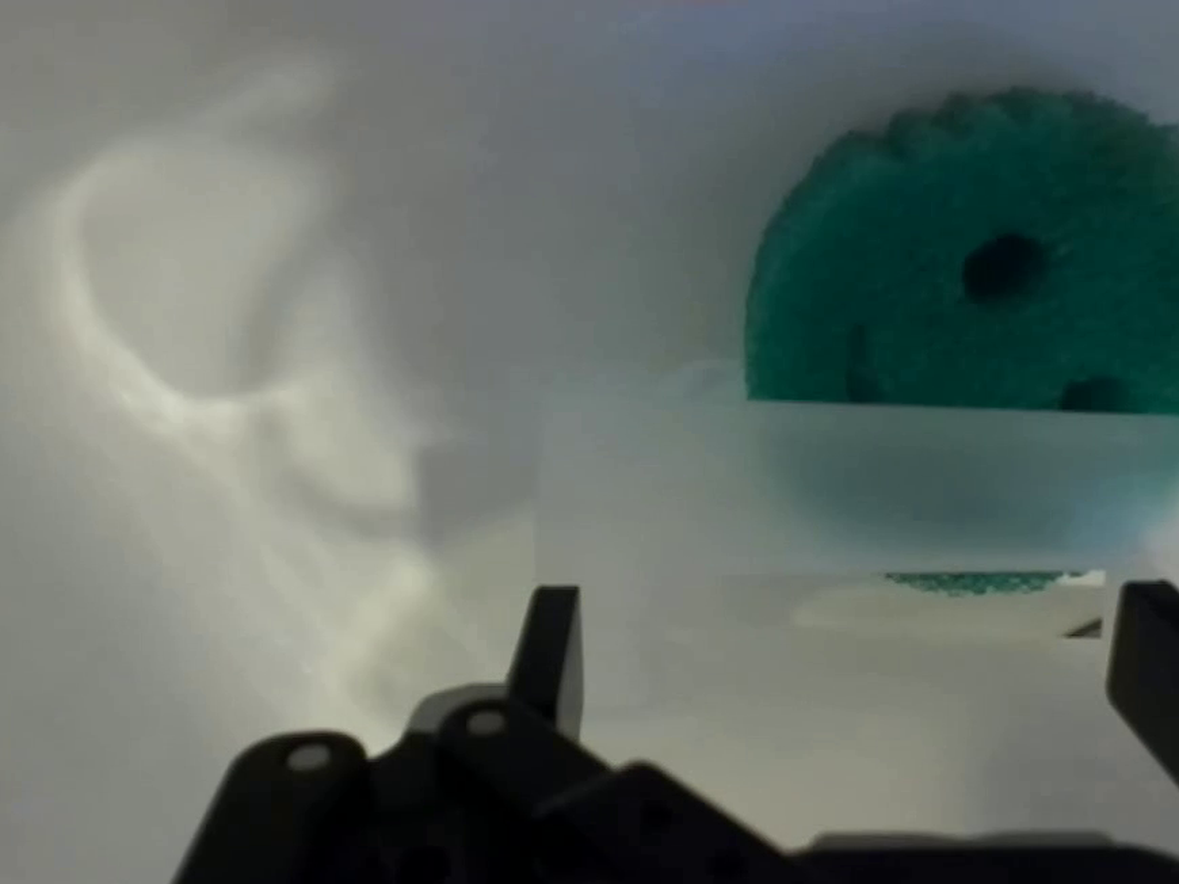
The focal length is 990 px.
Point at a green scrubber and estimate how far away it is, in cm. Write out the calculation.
Location: (1014, 266)
Opposite edges: (1001, 407), (1031, 91)
Span in the image = √((1031 - 1001)² + (407 - 91)²) = 317 px
Physical span ≈ 5.6 cm
Distance from the camera = focal length · physical span / span in the image = 990 · 5.6 / 317 = 17.5 cm
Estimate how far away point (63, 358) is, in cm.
23.0
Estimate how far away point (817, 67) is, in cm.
19.7
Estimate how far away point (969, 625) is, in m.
0.239
